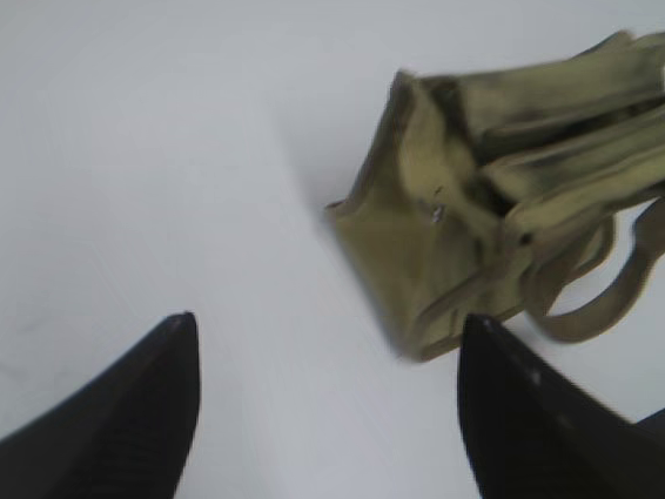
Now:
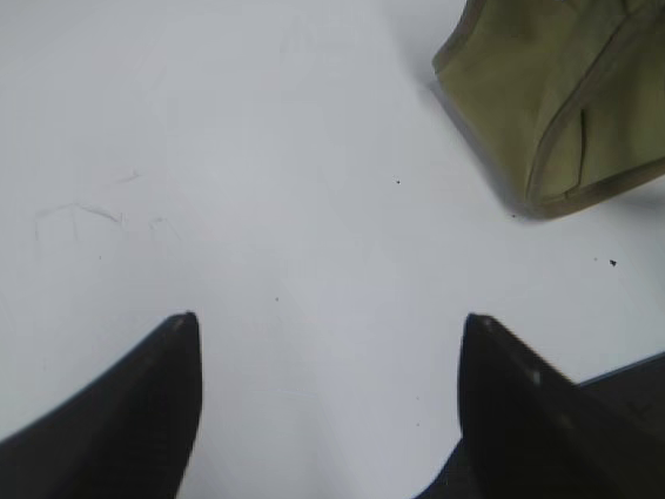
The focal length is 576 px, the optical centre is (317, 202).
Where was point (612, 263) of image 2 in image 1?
hidden
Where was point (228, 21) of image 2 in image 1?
[129, 145]
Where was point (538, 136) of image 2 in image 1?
[415, 310]
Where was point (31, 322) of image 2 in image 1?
out of view
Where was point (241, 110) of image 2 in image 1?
[145, 251]
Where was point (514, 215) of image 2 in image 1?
[396, 356]
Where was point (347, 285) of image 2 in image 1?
[249, 441]
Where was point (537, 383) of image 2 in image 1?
on the gripper
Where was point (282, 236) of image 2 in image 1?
hidden
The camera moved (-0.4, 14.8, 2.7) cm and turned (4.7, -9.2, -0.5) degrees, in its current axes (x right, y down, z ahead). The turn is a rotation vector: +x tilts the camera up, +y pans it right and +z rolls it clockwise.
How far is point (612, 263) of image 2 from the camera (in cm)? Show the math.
Match in image 1: hidden, so can't triangulate
Depth by eye ≈ 38.2 cm
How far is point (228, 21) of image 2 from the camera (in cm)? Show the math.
Match in image 1: (129, 145)
Lens distortion: small
Without the rotation = (129, 145) rotated by (-4.7, 9.2, 0.5) degrees = (228, 193)
Shift in y = 193 - 21 = 172 px
Pixels from centre = 193 - 202 = -9 px
Depth = (focal length · move down - pixels from centre · move ahead) / shift = (576 · 14.8 - (-9) · 2.7) / 172 = (8524.8 - (-24.3)) / 172 = 8549.1 / 172 = 49.7 cm
